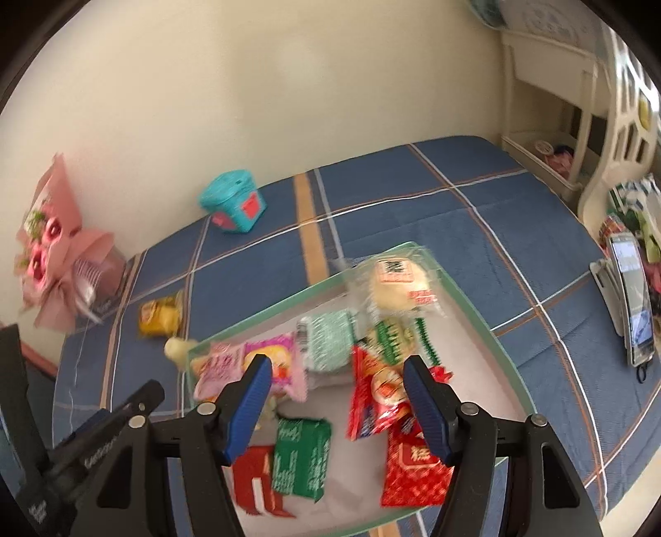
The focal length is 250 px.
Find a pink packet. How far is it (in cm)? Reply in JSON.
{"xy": [281, 358], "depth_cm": 19.0}
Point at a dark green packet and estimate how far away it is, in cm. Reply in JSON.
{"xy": [304, 459], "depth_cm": 16.9}
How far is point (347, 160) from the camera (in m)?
0.434
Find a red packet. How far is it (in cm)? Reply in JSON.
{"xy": [413, 467], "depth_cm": 14.6}
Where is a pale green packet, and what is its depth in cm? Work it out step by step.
Position in the image: (331, 343)
Edges: (299, 346), (356, 337)
Span in pixels = √((356 - 299)² + (346 - 337)²) = 58 px
True span ≈ 4.8 cm
Depth = focal length × true span / span in pixels = 250 × 4.8 / 58 = 20.7 cm
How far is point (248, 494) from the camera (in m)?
0.156
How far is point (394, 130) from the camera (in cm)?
40.4
